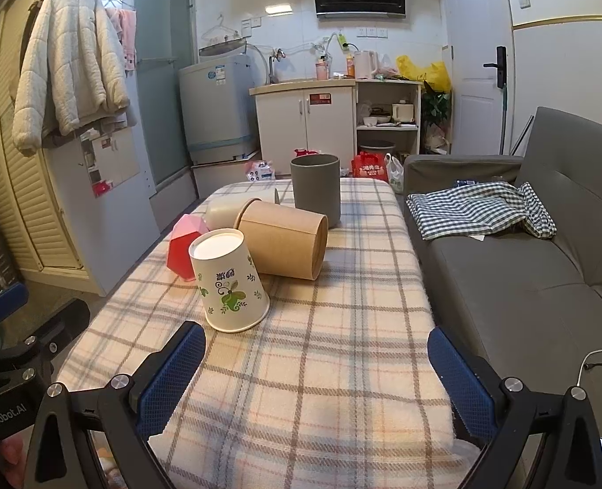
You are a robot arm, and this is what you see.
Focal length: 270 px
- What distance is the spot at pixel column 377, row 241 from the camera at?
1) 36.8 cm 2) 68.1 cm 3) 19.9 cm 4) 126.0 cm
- 1
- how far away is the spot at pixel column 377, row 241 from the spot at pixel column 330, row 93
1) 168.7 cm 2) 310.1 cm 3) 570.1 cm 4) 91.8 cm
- 1
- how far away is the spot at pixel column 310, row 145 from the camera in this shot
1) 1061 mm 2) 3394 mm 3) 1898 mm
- 3
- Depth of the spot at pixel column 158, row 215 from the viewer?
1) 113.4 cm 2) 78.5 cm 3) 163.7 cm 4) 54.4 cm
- 3
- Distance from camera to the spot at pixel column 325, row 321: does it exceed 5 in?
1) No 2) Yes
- 2
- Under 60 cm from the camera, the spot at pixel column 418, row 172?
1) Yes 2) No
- 2
